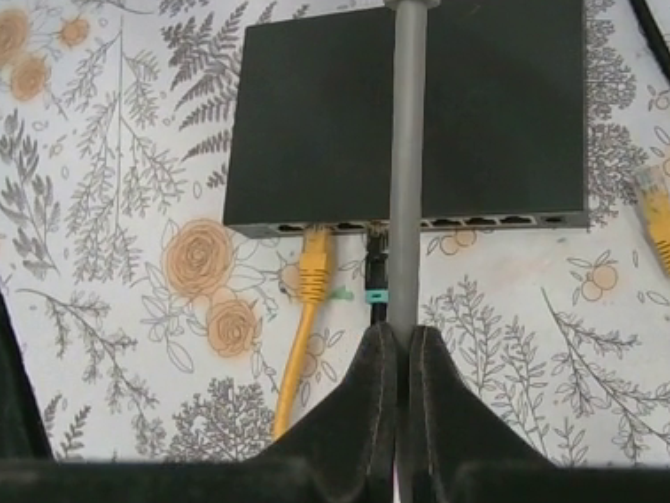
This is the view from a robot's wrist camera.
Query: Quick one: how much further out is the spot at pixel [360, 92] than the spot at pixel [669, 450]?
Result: 6.1 cm more distance.
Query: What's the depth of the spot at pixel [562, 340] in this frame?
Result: Close to 27.0 cm.
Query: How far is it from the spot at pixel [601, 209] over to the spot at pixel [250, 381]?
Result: 17.3 cm
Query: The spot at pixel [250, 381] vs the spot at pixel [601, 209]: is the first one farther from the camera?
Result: Yes
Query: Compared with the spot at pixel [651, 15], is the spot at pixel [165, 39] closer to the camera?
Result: No
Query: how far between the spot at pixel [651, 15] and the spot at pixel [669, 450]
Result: approx 17.9 cm
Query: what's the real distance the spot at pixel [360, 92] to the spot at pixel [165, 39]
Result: Around 14.6 cm.
